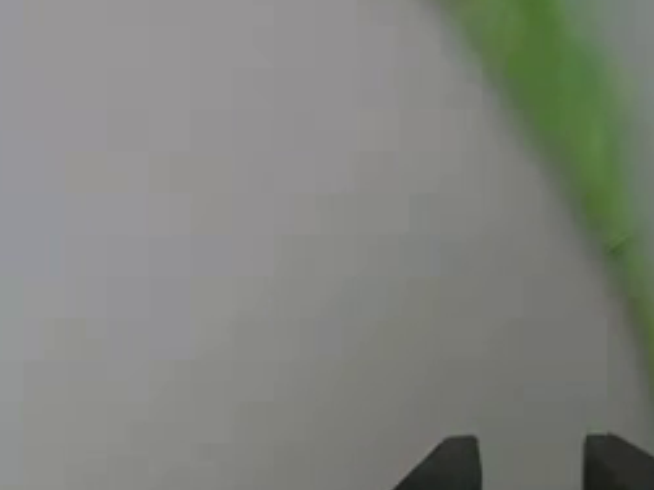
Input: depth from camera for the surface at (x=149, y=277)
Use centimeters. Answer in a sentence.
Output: The camera sees the surface at (x=149, y=277) at a depth of 15.1 cm.
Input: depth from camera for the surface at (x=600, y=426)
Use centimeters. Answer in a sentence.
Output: The camera sees the surface at (x=600, y=426) at a depth of 13.9 cm.
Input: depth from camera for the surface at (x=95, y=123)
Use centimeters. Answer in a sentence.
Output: The camera sees the surface at (x=95, y=123) at a depth of 15.4 cm.
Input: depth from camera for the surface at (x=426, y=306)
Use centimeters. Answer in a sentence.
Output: The camera sees the surface at (x=426, y=306) at a depth of 14.4 cm.
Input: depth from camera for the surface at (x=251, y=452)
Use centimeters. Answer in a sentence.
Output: The camera sees the surface at (x=251, y=452) at a depth of 14.7 cm.
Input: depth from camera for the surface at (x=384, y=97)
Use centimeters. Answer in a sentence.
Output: The camera sees the surface at (x=384, y=97) at a depth of 14.7 cm.
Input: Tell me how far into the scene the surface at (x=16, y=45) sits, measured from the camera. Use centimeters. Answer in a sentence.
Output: The picture puts the surface at (x=16, y=45) at a depth of 15.6 cm.
